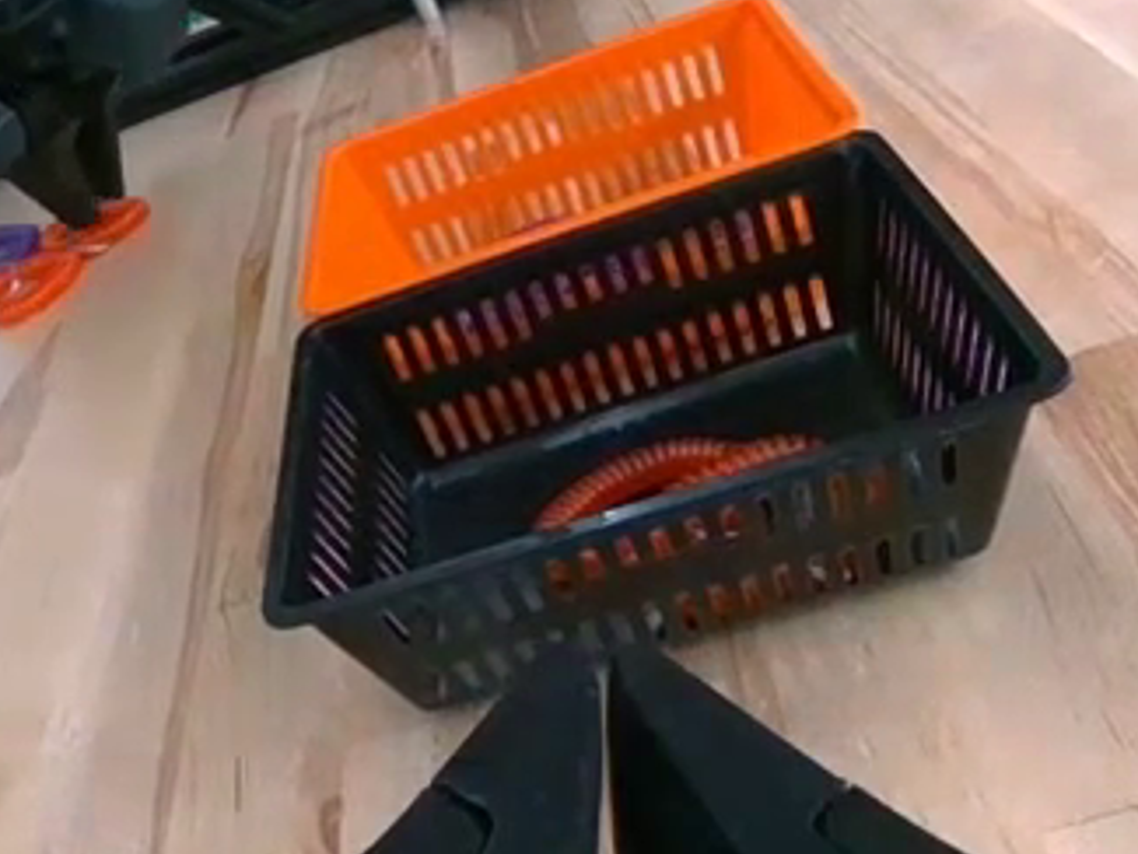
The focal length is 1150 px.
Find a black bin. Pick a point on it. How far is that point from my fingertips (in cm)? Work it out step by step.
Where the fingertips would meet: at (607, 689), depth ≈ 10.9 cm
Black bin: at (786, 302), depth ≈ 29.7 cm
Forward = object depth - fingertip depth = 29.7 - 10.9 = 18.8 cm
Right of the fingertips ≈ 6.5 cm
Down from the fingertips ≈ -6.8 cm
Total distance = √(forward² + right² + down²) = √(18.8² + 6.5² + (-6.8)²) = 21.0 cm
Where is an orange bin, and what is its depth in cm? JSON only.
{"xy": [702, 99], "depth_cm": 37.6}
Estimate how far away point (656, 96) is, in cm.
37.7
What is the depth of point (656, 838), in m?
0.08
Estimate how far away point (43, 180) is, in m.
0.51
